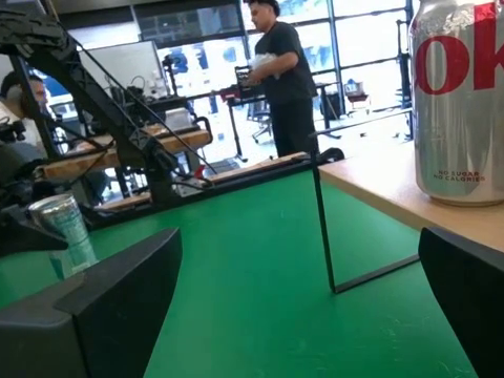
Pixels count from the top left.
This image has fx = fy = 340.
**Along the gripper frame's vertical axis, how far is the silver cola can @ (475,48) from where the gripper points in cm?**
6.2cm up

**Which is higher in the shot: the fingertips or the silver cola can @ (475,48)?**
the silver cola can @ (475,48)

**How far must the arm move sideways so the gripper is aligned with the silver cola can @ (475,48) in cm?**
8.7cm to the right

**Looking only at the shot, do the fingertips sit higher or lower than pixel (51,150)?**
lower

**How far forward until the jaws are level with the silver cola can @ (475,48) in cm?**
8.5cm

